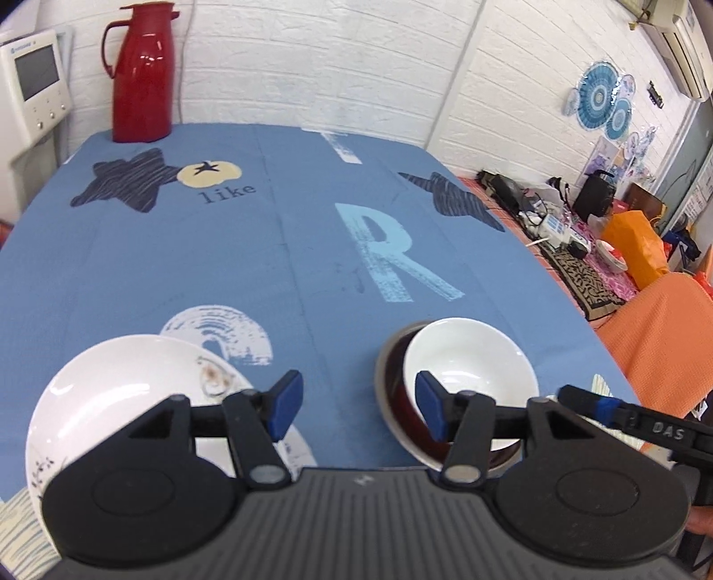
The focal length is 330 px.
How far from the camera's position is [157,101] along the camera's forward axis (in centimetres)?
46.8

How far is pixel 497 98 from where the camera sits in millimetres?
834

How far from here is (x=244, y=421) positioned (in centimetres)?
7.9

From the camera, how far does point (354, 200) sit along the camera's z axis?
1.686ft

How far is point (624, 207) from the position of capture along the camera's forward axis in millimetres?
1356

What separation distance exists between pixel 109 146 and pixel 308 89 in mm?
467

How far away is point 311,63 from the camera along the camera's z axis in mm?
621

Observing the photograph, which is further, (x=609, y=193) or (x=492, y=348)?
(x=609, y=193)

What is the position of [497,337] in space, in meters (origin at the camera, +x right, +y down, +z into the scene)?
(0.111, 0.035, 0.270)

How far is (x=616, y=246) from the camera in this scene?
1020 mm

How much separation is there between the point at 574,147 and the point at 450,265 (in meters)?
1.119

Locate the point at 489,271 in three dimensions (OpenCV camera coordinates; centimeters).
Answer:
(18.5, -3.8, 48.3)

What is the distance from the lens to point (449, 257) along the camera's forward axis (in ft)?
1.556

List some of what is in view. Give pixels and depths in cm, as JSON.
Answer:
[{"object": "plates", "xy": [111, 401], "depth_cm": 17.5}, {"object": "white bowl", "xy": [472, 362], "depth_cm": 27.9}, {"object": "bench", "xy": [222, 249], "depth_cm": 34.9}, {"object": "metal bowl", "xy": [387, 393], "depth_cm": 23.0}]

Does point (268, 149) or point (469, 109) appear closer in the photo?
point (268, 149)

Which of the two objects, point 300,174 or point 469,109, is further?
point 469,109

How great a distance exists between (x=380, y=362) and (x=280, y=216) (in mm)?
268

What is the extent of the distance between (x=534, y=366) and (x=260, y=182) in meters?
0.468
